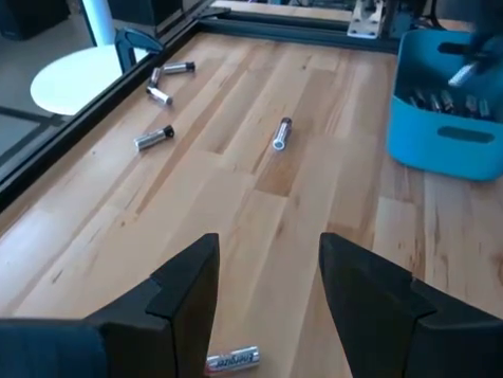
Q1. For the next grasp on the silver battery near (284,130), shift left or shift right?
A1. Right

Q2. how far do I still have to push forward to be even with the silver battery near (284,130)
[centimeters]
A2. About 32 centimeters

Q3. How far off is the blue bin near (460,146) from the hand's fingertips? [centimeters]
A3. About 30 centimeters

